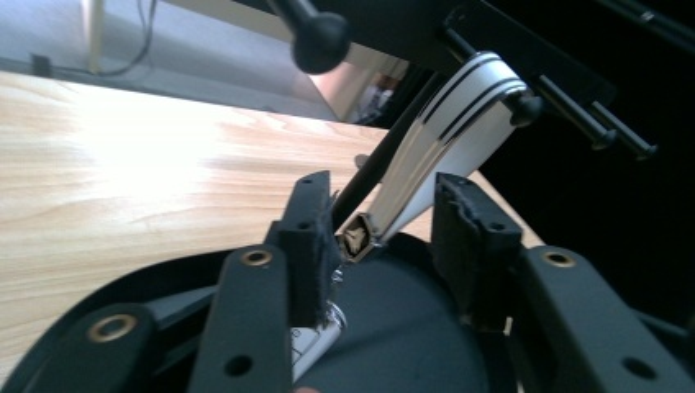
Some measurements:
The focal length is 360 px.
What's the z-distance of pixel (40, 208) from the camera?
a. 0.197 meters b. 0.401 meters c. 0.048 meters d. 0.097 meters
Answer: a
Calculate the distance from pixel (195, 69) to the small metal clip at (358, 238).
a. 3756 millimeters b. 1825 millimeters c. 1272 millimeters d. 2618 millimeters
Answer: b
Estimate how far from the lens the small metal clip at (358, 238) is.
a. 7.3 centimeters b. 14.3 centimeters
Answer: b
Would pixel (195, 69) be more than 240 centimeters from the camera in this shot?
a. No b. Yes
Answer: a
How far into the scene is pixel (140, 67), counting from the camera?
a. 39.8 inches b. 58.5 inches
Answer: b
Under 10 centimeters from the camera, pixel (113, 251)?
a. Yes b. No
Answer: b
